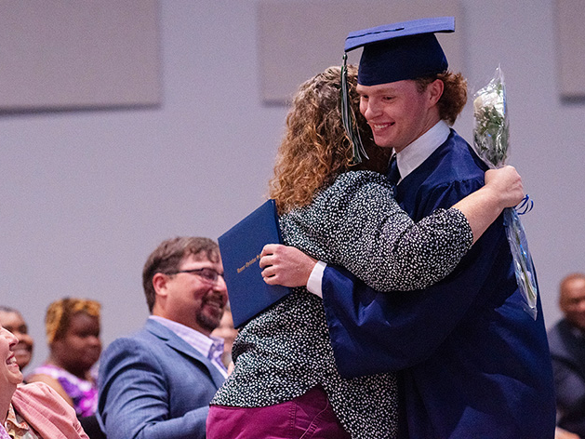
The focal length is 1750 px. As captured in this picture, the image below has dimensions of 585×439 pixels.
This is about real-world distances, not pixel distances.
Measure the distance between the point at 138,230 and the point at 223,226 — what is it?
0.66 meters

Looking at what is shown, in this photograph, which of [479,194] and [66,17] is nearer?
[479,194]

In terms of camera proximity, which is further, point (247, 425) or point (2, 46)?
point (2, 46)

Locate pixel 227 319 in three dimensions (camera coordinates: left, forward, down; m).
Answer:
(0.34, 9.19, 0.53)

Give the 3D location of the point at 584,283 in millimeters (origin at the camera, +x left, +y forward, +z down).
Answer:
(-2006, 12001, 438)

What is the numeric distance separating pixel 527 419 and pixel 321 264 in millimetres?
633

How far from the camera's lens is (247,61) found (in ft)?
44.4

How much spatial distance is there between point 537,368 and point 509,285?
23 cm

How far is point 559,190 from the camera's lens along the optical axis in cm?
1383

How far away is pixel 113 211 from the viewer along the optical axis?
524 inches

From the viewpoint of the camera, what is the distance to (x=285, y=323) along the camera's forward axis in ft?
14.2

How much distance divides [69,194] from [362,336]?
30.9 ft

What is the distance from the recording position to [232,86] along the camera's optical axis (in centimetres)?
1352

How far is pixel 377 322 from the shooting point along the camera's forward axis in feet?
13.2

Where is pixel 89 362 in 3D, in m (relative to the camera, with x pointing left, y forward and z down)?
(1.13, 9.74, 0.79)

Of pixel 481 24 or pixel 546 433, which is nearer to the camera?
pixel 546 433

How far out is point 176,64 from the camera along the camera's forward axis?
44.2 ft

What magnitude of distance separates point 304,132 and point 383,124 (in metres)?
0.29

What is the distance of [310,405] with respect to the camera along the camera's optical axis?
418 cm

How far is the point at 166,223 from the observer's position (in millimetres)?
13367

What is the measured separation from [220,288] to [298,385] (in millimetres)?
2654
